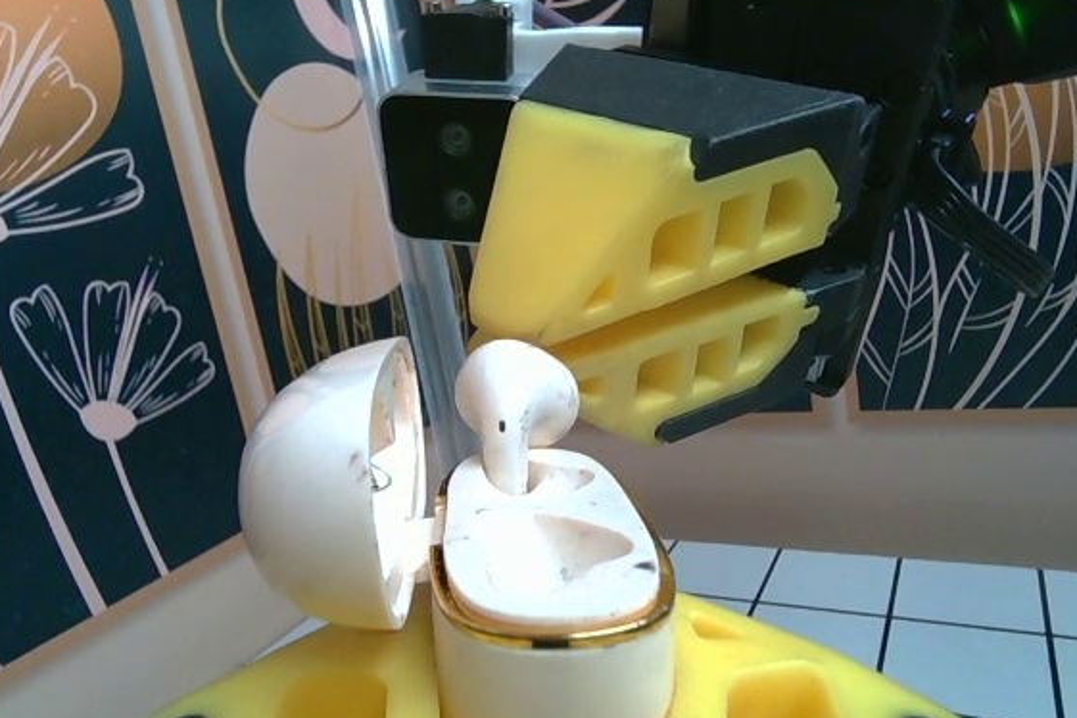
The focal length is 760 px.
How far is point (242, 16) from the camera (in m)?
0.70
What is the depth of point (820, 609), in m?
0.59
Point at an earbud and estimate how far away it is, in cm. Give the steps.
Location: (517, 394)
Edges: (459, 376), (553, 442)
Size in pixels = sqrt((553 - 459)**2 + (442 - 376)**2) = 115 px
Actual size ~ 1.4 cm
Depth = focal length * actual size / size in pixels = 760 * 1.4 / 115 = 9.3 cm
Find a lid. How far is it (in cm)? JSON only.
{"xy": [336, 532], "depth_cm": 6.5}
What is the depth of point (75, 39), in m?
0.57
